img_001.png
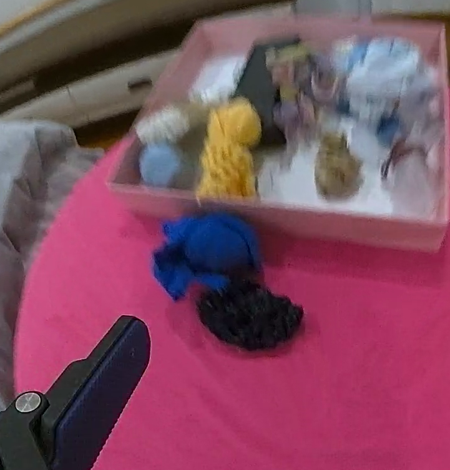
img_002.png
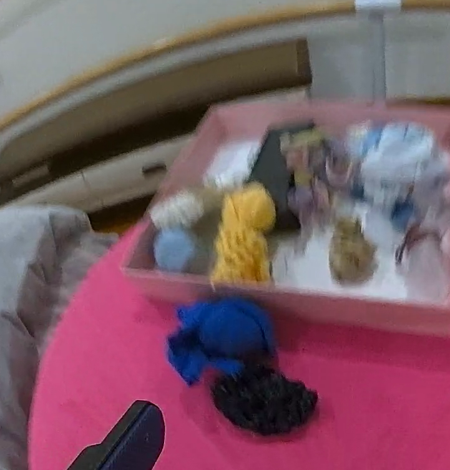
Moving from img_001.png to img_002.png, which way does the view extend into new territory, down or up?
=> Up.
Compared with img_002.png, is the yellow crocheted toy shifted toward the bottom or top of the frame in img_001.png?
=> Top.
